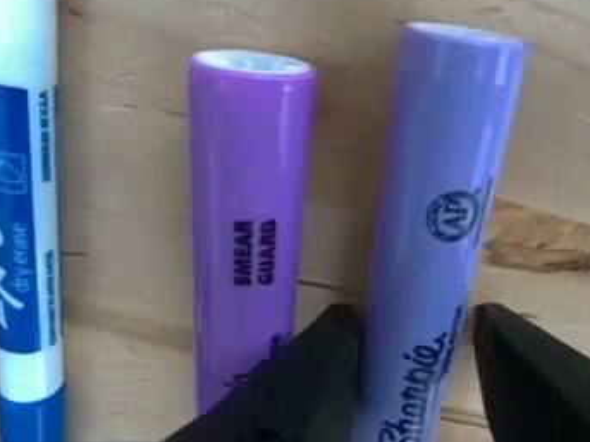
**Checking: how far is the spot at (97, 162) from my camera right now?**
About 0.094 metres

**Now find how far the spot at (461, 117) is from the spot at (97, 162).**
About 0.057 metres

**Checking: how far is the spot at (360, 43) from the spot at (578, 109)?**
About 0.036 metres

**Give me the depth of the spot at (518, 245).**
About 0.093 metres

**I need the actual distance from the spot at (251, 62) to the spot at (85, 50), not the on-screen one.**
About 0.027 metres

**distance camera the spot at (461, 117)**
About 0.075 metres

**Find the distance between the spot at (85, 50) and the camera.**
About 0.086 metres

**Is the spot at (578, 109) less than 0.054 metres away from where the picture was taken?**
No

